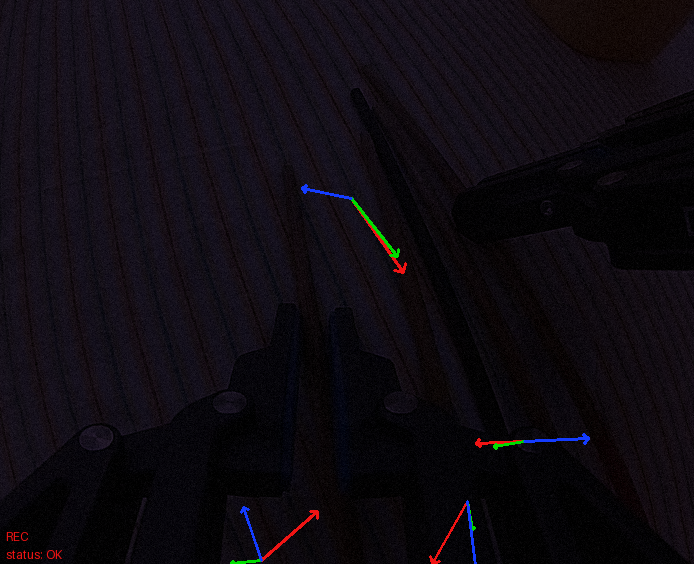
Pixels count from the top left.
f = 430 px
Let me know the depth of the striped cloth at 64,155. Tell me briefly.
Estimated at 13.1 cm.
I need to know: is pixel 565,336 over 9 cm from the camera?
Yes
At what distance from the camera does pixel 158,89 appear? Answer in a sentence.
That's 14.8 cm.
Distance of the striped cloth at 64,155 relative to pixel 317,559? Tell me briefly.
Just about 16.4 cm.
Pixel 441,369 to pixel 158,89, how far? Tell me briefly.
Straight line: 14.9 cm.
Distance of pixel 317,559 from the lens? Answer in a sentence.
It's 10.8 cm away.
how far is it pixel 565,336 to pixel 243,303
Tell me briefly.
11.4 cm or so.
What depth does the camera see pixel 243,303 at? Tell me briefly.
Around 12.9 cm.
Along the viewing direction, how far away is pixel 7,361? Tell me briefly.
Maybe 10.5 cm.
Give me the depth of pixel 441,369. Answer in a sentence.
It's roughly 13.2 cm from the lens.
